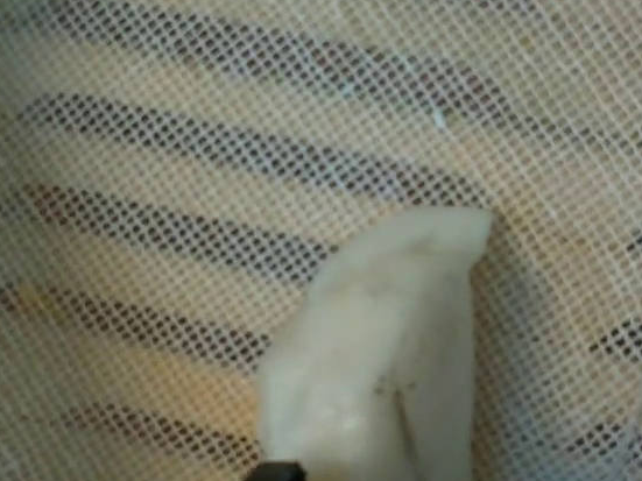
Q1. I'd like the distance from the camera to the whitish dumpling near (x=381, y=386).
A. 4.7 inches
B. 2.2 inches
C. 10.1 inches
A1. A. 4.7 inches

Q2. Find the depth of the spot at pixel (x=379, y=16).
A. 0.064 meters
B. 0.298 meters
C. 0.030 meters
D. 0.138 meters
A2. D. 0.138 meters

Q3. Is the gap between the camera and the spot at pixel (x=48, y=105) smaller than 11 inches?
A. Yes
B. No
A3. A. Yes

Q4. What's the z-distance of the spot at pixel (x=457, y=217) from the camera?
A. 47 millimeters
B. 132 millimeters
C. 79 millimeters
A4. B. 132 millimeters

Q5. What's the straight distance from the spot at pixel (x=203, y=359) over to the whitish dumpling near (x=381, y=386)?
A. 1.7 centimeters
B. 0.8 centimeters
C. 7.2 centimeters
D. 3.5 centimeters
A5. D. 3.5 centimeters

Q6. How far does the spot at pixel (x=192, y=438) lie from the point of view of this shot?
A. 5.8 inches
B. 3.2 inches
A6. A. 5.8 inches

